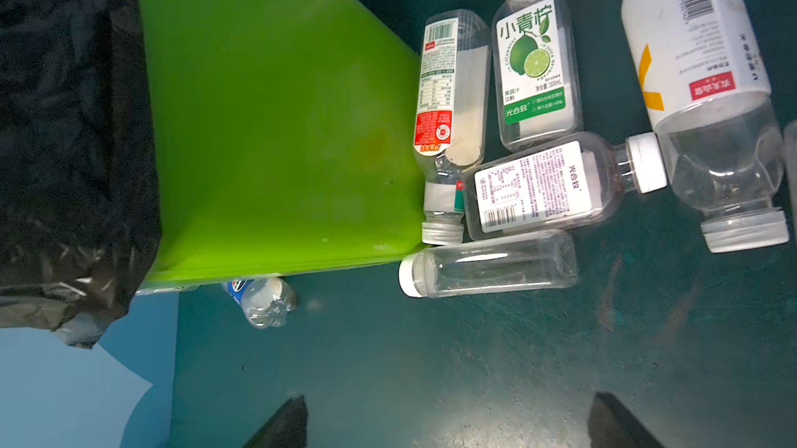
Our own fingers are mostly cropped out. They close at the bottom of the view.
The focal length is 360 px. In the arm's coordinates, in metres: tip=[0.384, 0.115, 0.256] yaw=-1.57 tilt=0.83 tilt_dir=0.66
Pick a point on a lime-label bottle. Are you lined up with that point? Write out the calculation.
Lime-label bottle: at (533, 66)
Where the gripper would land if lowered straight down: (599, 315)
Error right in the image ≈ -0.032 m
Error up in the image ≈ 0.193 m
Image right, in the arm's axes = (cos(yaw), sin(yaw)) = (cos(-1.57), sin(-1.57)) = (0.001, -1.000)
Image up, in the arm's axes = (-sin(yaw), cos(yaw)) = (1.000, 0.001)
Move = error right × image right + error up × image up = -0.032 × (0.001, -1.000) + 0.193 × (1.000, 0.001) = (0.193, 0.032) m
Goal = tip + move = (0.384, 0.115) + (0.193, 0.032) = (0.577, 0.147) m
Distance to move = √(0.193² + 0.032²) = 0.196 m
Lined up (within 0.02 m)? 0.196 ≥ 0.02, so no
